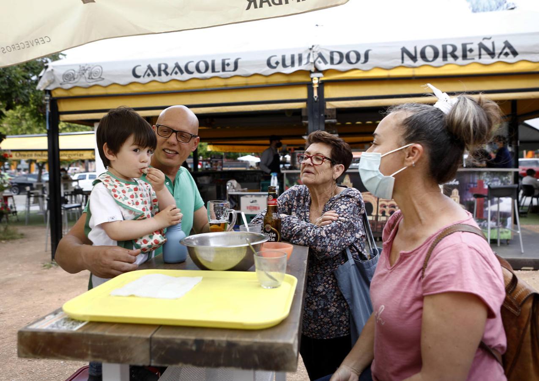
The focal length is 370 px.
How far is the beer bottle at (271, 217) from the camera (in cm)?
220.9
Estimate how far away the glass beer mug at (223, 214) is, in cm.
208.4
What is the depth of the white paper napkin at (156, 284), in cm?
130.6
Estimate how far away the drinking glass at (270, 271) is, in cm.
132.0
